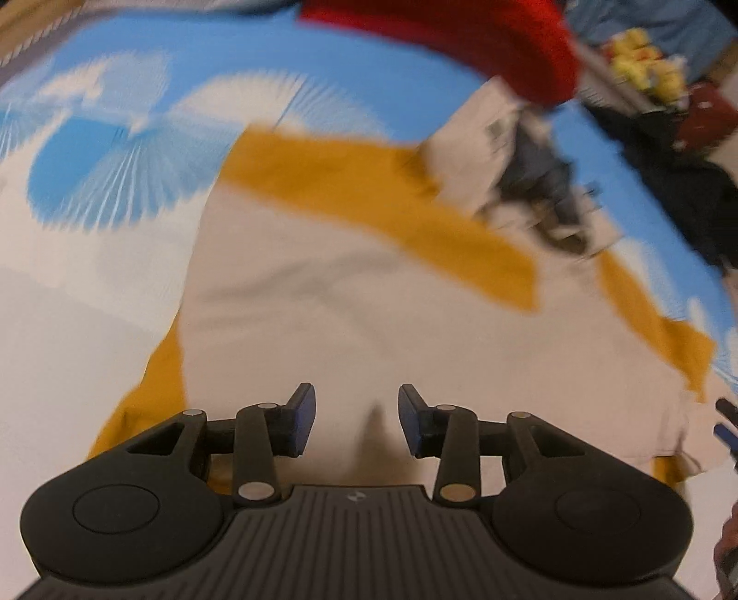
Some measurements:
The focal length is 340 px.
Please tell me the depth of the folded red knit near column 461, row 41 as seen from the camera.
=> 480 mm
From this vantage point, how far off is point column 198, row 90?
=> 319 mm
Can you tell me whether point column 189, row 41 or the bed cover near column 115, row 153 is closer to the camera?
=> The bed cover near column 115, row 153
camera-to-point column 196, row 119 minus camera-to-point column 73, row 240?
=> 89 mm
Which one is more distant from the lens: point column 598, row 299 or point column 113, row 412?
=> Point column 598, row 299
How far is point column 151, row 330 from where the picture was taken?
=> 203 mm
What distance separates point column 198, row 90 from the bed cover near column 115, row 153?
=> 135 mm
